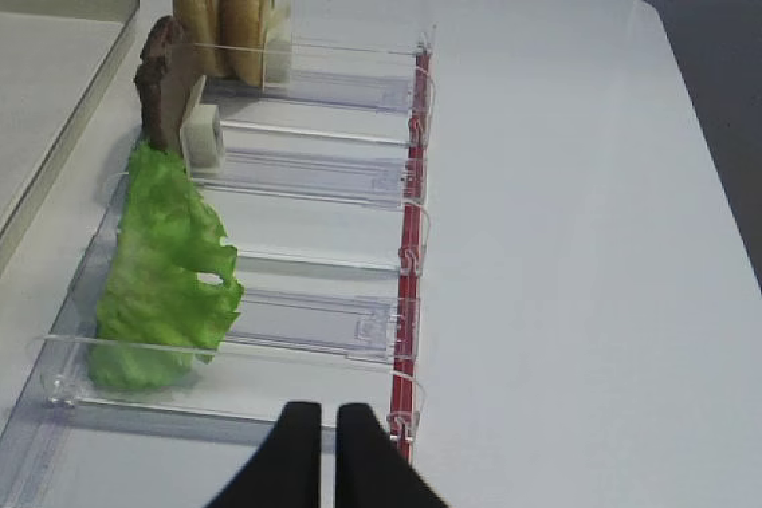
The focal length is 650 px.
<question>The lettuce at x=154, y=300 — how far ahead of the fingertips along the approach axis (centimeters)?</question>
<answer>17.7 cm</answer>
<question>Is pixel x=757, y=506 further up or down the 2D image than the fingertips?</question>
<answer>down</answer>
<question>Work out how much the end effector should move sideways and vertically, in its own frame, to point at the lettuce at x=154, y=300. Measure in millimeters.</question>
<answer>82 mm to the left, 43 mm down</answer>
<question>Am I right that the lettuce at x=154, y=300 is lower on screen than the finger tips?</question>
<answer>no</answer>
